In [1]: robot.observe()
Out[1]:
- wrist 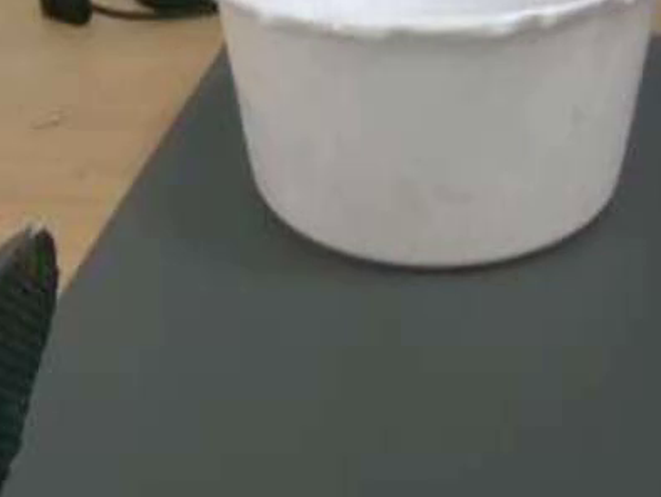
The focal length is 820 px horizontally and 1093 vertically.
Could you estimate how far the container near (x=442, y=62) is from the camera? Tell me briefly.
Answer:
About 0.316 metres from the camera.
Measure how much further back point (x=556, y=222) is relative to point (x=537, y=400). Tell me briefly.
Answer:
0.064 metres more distance.
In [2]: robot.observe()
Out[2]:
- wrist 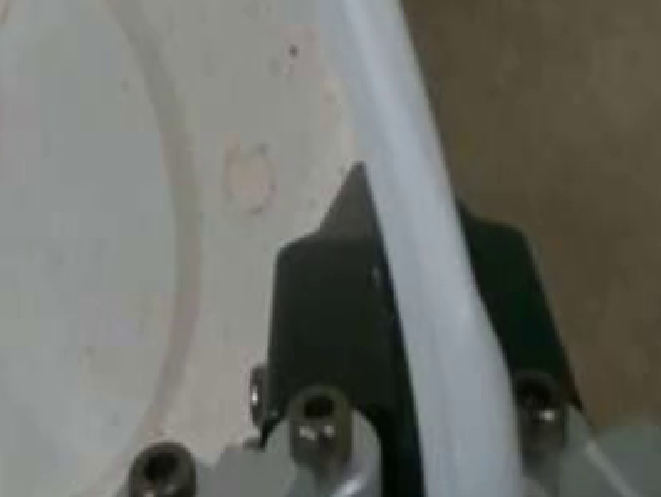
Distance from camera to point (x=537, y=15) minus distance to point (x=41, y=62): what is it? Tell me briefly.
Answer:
0.474 metres more distance.
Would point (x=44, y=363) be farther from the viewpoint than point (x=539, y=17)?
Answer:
Nope
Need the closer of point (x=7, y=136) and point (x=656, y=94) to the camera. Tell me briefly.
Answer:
Going with point (x=7, y=136).
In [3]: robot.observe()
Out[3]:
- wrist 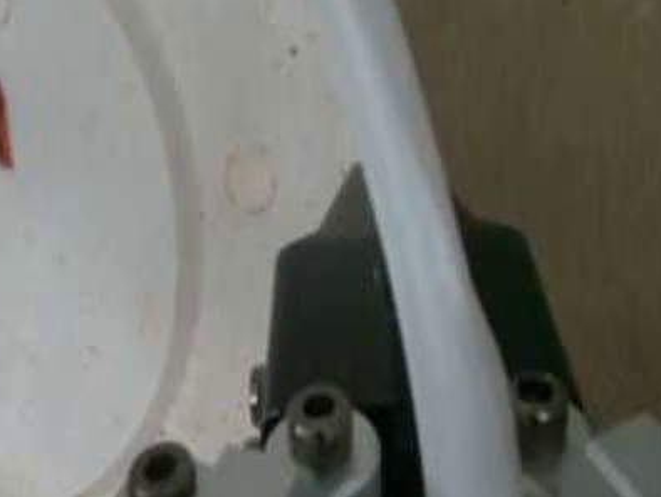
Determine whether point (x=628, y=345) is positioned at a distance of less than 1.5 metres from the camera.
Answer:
Yep
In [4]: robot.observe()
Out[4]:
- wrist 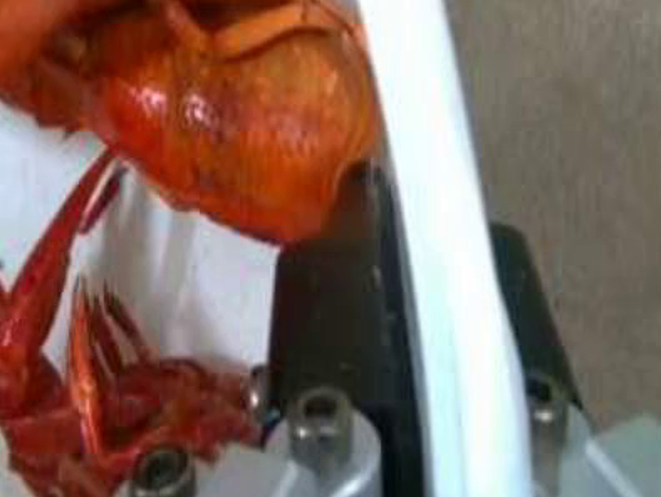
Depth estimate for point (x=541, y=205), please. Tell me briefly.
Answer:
It's roughly 0.666 metres from the lens.
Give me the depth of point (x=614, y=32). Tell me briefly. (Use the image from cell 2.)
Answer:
Depth: 0.650 metres.
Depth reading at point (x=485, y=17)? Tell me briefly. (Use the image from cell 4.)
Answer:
Roughly 0.647 metres.
